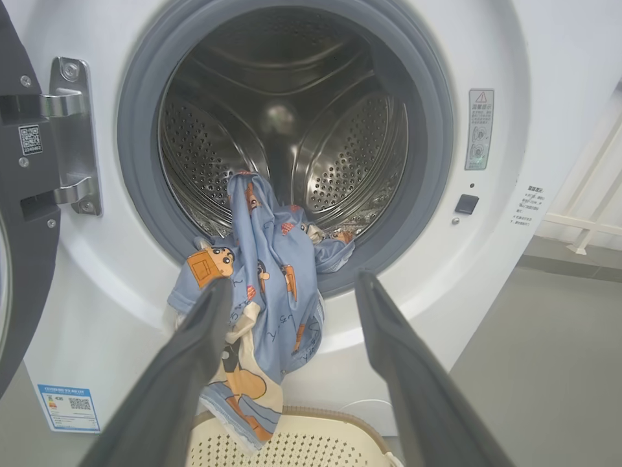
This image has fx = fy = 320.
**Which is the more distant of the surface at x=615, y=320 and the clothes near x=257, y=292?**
the surface at x=615, y=320

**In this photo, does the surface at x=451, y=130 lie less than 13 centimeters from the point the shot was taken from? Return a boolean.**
false

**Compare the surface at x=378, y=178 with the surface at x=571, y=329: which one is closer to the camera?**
the surface at x=378, y=178

